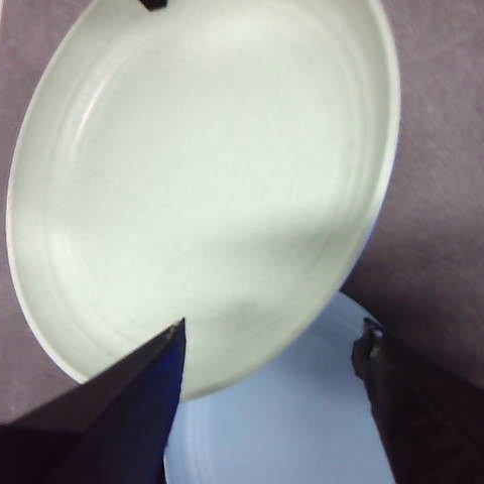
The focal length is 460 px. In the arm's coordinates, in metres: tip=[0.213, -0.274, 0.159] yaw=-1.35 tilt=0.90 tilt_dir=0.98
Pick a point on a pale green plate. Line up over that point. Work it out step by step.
Pale green plate: at (204, 151)
Where the gripper would land: (463, 345)
Gap right in the image ≈ -0.076 m
Gap up in the image ≈ 0.095 m
Image right, in the arm's axes = (cos(yaw), sin(yaw)) = (cos(-1.35), sin(-1.35)) = (0.219, -0.976)
Image up, in the arm's axes = (-sin(yaw), cos(yaw)) = (0.976, 0.219)
Move = gap right · image right + gap up · image up = -0.076 · (0.219, -0.976) + 0.095 · (0.976, 0.219) = (0.076, 0.095) m
Goal = tip + move = (0.213, -0.274) + (0.076, 0.095) = (0.289, -0.179) m
Distance to move = √(0.076² + 0.095²) = 0.122 m
Lined up already (within 0.02 m)? 0.122 ≥ 0.02, so no
